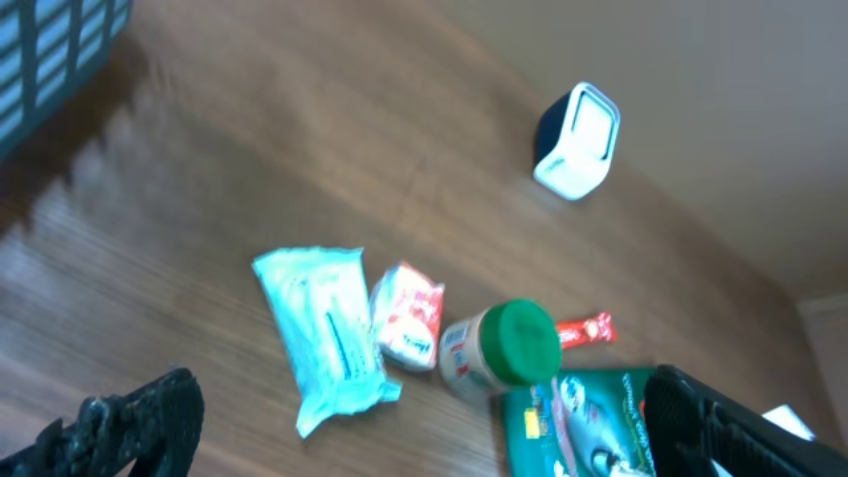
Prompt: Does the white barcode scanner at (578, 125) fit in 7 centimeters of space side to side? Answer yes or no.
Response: No.

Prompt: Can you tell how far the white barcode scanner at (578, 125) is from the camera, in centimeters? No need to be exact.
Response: About 54 centimeters.

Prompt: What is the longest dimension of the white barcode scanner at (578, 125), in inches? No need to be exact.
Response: About 6 inches.

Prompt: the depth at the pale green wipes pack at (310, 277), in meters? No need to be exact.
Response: Its depth is about 0.31 meters.

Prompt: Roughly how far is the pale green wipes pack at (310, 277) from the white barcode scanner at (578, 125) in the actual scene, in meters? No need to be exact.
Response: That's roughly 0.40 meters.

